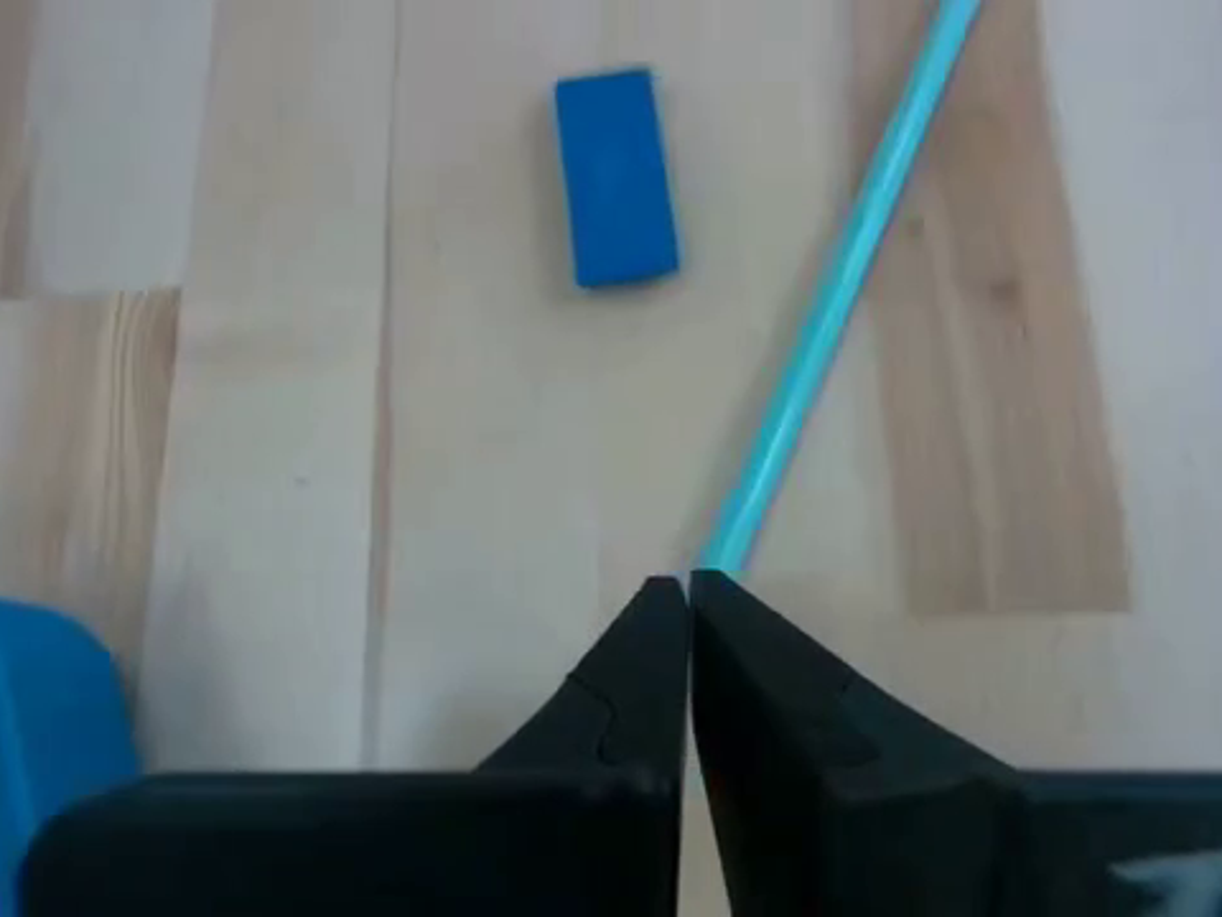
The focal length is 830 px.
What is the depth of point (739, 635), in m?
0.085
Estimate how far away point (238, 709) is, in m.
0.150
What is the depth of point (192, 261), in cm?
17.2
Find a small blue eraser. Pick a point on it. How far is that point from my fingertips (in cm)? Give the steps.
Where the fingertips would meet: at (683, 610), depth ≈ 11.0 cm
Small blue eraser: at (625, 233), depth ≈ 15.8 cm
Forward = object depth - fingertip depth = 15.8 - 11.0 = 4.8 cm
Right of the fingertips ≈ -0.7 cm
Down from the fingertips ≈ -6.4 cm
Straight-line distance = sqrt(forward^2 + right^2 + down^2) = sqrt(4.8^2 + (-0.7)^2 + (-6.4)^2) = 8.0 cm
